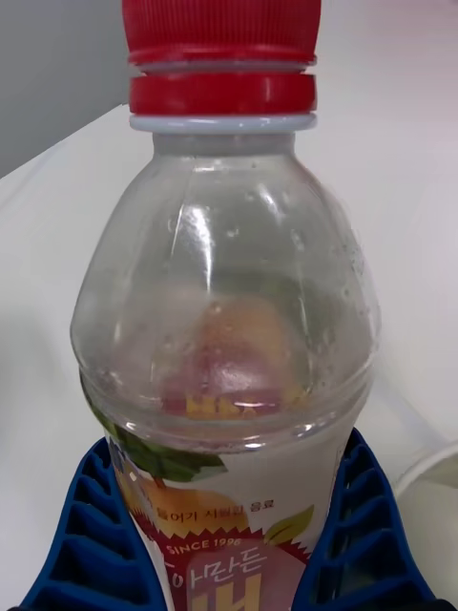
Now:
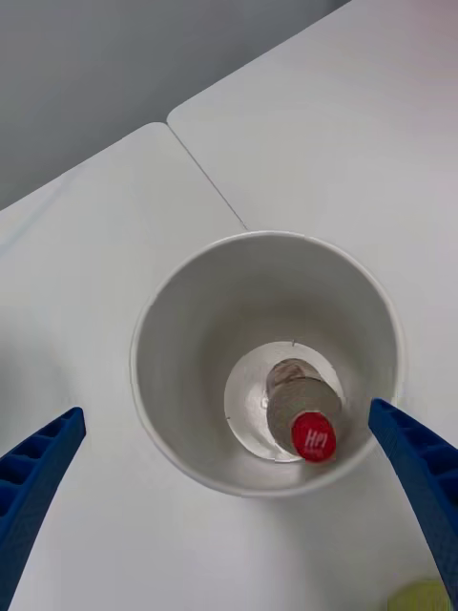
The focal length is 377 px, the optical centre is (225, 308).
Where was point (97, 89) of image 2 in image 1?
[64, 75]
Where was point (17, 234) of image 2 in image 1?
out of view
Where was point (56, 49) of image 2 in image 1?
[21, 34]
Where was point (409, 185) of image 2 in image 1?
[364, 144]
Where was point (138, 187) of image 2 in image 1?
[110, 164]
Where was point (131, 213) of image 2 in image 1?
[103, 188]
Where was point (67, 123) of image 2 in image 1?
[36, 110]
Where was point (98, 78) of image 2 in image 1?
[65, 65]
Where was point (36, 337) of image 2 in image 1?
[15, 309]
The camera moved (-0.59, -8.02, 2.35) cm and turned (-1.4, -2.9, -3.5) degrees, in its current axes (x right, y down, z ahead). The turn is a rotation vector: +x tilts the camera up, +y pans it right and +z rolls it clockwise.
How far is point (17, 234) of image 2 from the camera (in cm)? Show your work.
Match in image 1: out of view, so can't triangulate
Depth ≈ 69.7 cm
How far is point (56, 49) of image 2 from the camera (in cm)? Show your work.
Match in image 1: (21, 34)
Lens distortion: too large to triangulate
Depth ≈ 68.3 cm
